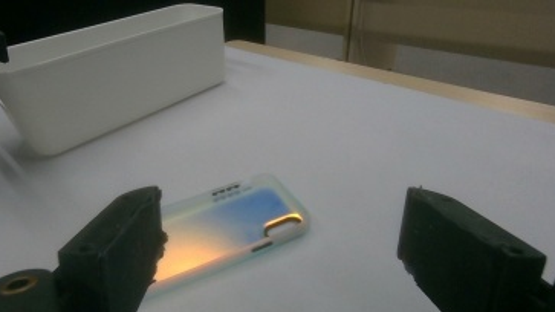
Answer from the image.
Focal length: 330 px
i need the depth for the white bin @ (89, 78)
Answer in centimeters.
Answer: 33.8 cm.
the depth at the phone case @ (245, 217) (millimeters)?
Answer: 263 mm.
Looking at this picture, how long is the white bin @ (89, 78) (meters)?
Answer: 0.257 m.
